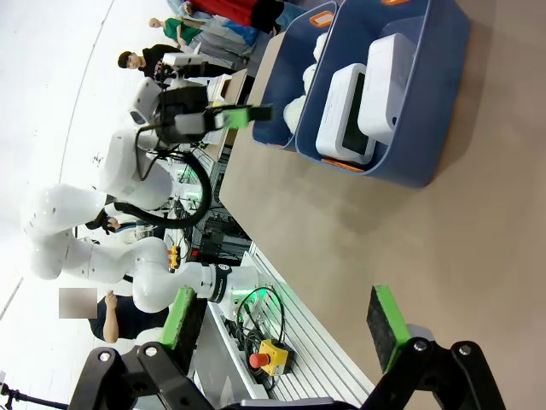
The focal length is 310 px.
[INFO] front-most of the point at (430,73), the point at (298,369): point at (430,73)
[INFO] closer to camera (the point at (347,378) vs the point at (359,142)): point at (359,142)
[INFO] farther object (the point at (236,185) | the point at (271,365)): point at (236,185)
